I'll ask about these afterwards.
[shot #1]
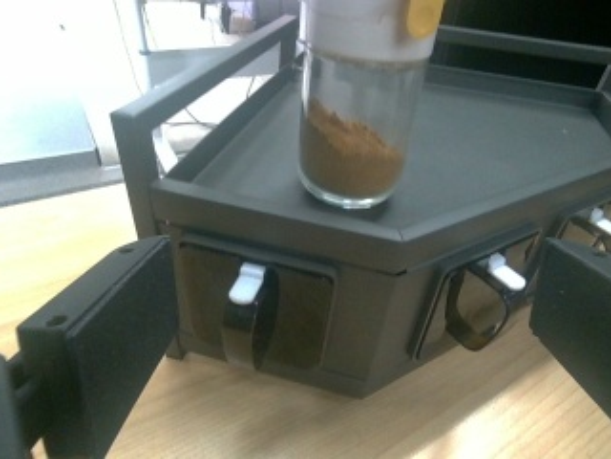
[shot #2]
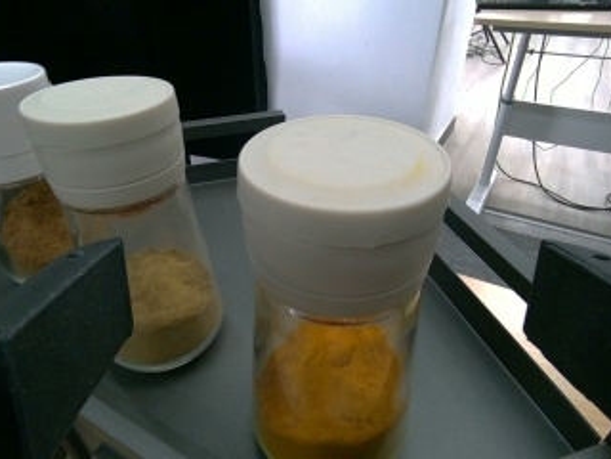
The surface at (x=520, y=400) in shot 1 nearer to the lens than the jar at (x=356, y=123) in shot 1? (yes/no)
No.
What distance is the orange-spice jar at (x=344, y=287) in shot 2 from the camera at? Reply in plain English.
About 9.8 cm from the camera.
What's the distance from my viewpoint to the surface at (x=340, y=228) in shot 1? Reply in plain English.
Depth: 17.9 cm.
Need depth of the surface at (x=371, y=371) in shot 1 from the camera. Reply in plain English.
22.9 cm.
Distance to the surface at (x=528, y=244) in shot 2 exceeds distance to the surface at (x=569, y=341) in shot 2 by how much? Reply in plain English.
Estimated 152.7 cm.
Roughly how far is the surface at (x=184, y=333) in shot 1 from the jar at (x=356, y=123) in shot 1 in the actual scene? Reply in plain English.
My estimate is 16.1 cm.
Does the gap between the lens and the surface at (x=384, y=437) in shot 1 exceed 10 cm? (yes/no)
Yes.
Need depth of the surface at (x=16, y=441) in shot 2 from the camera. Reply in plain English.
That's 5.8 cm.
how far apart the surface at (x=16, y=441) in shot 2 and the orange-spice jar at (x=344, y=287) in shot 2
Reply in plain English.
About 6.7 cm.
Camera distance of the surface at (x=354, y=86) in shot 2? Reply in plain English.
Looks like 184.0 cm.
